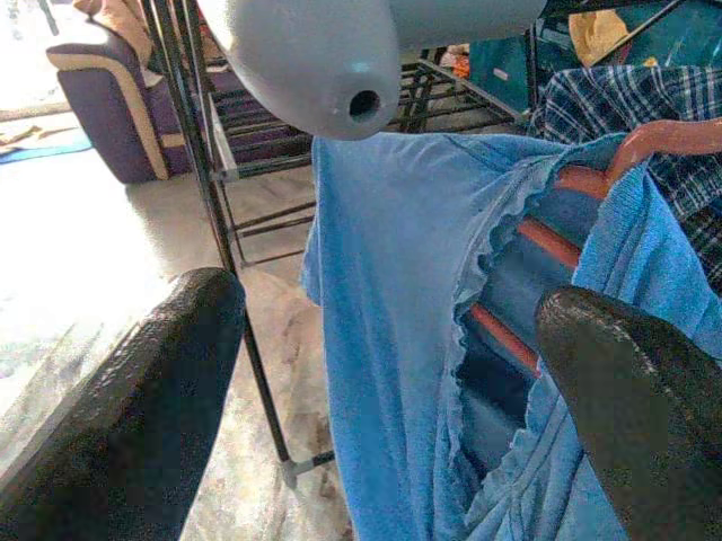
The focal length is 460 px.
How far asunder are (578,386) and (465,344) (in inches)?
5.59

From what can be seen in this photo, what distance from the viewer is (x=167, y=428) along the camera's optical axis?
0.065 meters

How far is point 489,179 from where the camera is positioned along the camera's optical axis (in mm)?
211

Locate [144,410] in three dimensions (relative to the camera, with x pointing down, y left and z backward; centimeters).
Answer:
(1.9, 2.9, -6.1)

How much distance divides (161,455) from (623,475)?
2.76 inches

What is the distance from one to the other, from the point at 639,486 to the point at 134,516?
7.2 cm

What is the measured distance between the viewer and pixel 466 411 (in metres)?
0.228

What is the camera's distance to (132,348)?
2.64 inches

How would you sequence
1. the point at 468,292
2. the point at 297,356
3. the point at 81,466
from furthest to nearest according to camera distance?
the point at 297,356
the point at 468,292
the point at 81,466

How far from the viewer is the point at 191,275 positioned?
9.1 cm

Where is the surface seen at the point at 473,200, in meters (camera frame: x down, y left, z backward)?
(-0.032, -0.050, -0.216)

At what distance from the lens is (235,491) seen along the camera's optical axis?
788 millimetres

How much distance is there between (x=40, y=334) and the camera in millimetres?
1072

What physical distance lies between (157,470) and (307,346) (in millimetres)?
969

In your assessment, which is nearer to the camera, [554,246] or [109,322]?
[554,246]

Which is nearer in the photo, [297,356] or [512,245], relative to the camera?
[512,245]

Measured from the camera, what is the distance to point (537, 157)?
0.187 metres

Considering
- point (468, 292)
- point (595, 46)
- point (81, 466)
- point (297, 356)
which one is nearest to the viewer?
point (81, 466)

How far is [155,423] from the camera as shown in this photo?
0.204ft

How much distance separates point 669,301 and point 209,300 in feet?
0.419

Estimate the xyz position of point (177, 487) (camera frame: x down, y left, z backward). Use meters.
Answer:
(0.033, 0.029, -0.069)

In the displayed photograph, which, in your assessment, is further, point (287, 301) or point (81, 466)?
point (287, 301)

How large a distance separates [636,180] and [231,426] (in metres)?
0.881
